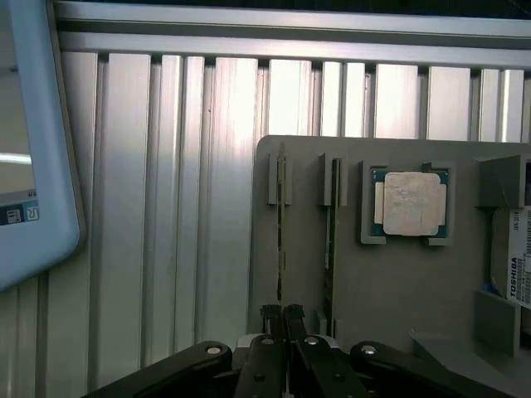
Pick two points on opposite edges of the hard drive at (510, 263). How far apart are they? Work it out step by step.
Actual span ≈ 5.9 cm
Endpoints: (510, 209), (510, 299)
Span in the image = 299 − 209 = 90 px
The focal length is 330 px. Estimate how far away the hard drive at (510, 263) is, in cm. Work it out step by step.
Depth = focal length × actual span ÷ span in the image = 330 × 5.9 ÷ 90 = 21.6 cm
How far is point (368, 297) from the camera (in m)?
0.235
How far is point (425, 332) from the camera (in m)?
0.235
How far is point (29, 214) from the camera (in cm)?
20.8
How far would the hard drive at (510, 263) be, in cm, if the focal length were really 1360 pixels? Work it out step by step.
Depth = focal length × actual span ÷ span in the image = 1360 × 5.9 ÷ 90 = 89.2 cm
